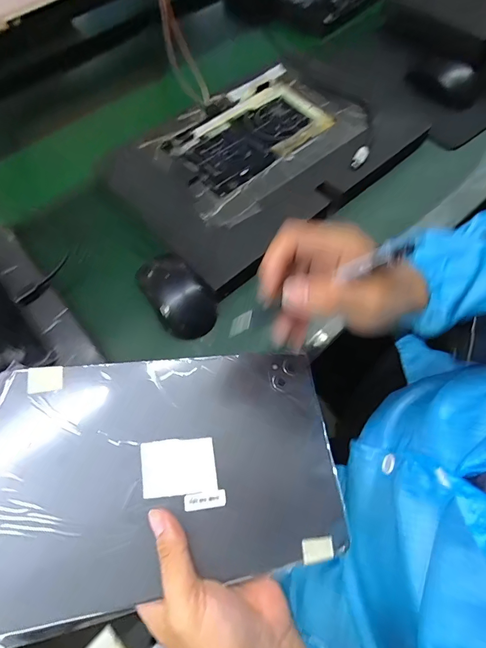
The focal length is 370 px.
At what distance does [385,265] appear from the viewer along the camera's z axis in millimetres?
252

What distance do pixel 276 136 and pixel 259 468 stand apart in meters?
0.420

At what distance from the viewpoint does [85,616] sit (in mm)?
233

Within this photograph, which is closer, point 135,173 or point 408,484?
point 408,484

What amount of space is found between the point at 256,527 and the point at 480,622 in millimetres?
150

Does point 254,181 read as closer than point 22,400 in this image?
No

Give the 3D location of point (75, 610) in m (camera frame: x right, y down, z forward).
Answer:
(-0.105, 0.179, 0.233)

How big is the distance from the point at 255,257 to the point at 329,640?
1.387 ft

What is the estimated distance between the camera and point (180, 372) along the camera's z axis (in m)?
0.320

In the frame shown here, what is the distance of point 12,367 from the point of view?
28.8 centimetres

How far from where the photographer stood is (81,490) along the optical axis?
0.863ft

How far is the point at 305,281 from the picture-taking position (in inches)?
9.96

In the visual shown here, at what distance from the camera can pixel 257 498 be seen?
0.306 metres

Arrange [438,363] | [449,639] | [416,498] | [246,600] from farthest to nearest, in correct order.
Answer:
[438,363] > [416,498] > [246,600] > [449,639]

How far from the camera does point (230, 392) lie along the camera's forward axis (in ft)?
1.087

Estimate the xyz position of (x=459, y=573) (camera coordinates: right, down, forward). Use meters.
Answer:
(0.139, 0.161, 0.240)

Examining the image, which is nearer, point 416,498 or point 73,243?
point 416,498

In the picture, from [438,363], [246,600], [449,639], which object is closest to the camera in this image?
[449,639]

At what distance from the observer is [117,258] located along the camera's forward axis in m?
0.435

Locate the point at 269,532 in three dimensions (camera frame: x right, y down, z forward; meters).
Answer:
(0.021, 0.164, 0.293)

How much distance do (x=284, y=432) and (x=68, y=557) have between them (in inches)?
7.10

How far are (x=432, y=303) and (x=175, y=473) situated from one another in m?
0.241

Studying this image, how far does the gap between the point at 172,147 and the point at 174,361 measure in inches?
12.64
